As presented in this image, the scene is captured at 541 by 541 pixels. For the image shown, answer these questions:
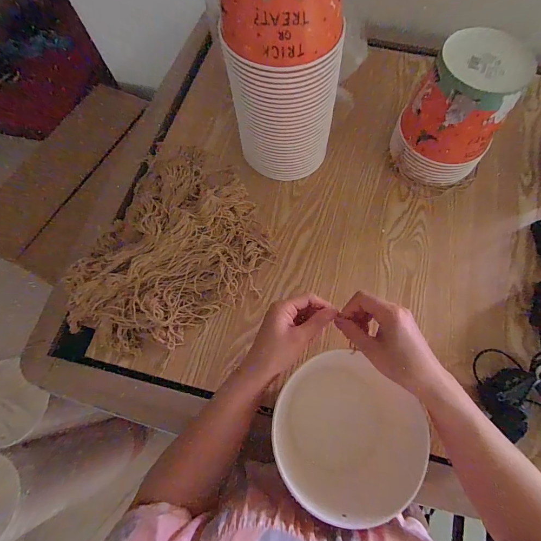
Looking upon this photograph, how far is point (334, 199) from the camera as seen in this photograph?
0.56 meters

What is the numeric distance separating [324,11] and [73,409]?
2.842 feet

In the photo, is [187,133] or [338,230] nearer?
[338,230]

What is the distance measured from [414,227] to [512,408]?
0.30 metres

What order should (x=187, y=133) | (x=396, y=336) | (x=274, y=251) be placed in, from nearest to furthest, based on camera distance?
(x=396, y=336), (x=274, y=251), (x=187, y=133)

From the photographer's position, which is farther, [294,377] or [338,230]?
[338,230]

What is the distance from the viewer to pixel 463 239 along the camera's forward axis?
528 mm

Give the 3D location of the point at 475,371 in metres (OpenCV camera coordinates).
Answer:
(0.304, 0.149, 0.449)

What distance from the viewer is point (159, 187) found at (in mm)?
547

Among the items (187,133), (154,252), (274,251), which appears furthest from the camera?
(187,133)

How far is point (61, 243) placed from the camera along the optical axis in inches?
23.64

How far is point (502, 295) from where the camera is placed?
1.619 feet

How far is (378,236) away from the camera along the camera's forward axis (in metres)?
0.54

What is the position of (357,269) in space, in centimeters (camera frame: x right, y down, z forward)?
(14.8, -0.2, 52.1)

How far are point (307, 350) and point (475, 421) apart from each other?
6.97 inches

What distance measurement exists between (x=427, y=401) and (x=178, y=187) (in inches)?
18.77

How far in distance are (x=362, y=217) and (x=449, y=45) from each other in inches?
10.80

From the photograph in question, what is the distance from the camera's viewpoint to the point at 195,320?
0.50 meters

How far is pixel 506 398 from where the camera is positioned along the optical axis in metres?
0.41

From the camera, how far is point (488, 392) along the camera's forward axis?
1.414 ft

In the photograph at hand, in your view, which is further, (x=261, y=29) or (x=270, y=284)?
(x=270, y=284)

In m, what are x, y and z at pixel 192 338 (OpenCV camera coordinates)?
(-0.121, 0.105, 0.495)

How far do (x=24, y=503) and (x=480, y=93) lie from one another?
1.05 meters
